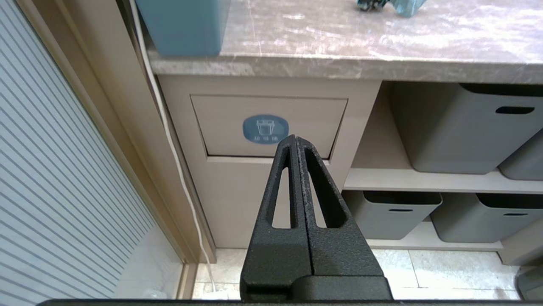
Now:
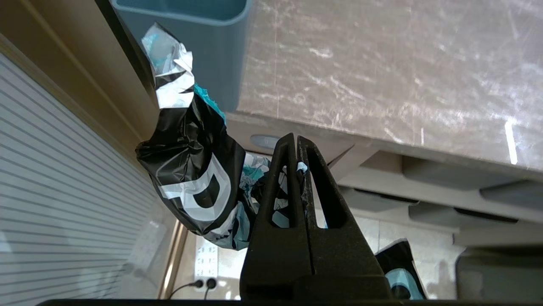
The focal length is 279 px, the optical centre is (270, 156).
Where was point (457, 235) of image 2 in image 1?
[501, 251]
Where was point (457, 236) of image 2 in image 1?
[503, 252]
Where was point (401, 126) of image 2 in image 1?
[385, 49]
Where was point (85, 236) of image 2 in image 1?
[59, 220]
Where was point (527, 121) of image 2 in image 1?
[506, 35]
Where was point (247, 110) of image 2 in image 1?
[231, 53]
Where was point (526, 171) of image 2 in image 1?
[527, 67]
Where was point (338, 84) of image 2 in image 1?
[315, 31]
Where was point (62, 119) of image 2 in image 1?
[41, 55]
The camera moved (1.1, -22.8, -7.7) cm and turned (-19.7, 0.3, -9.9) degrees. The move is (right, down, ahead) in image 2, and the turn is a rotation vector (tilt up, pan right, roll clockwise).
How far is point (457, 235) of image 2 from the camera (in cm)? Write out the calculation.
In image 1: (501, 251)
Lens distortion: small
Without the rotation = (501, 251) rotated by (19.7, -0.3, 9.9) degrees = (471, 187)
Shift in y = 187 − 235 = -48 px
Pixels from centre = 187 − 156 = 31 px
Depth = (focal length × move down − pixels from centre × move ahead) ÷ shift = (279 × (-22.8) − 31 × (-7.7)) ÷ (-48) = (-6361.2 − (-238.7)) ÷ (-48) = -6122.5 ÷ (-48) = 127.6 cm
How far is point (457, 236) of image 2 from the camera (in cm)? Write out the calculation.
In image 1: (503, 252)
Lens distortion: small
Without the rotation = (503, 252) rotated by (19.7, -0.3, 9.9) degrees = (473, 188)
Shift in y = 188 − 236 = -48 px
Pixels from centre = 188 − 156 = 32 px
Depth = (focal length × move down − pixels from centre × move ahead) ÷ shift = (279 × (-22.8) − 32 × (-7.7)) ÷ (-48) = (-6361.2 − (-246.4)) ÷ (-48) = -6114.8 ÷ (-48) = 127.4 cm
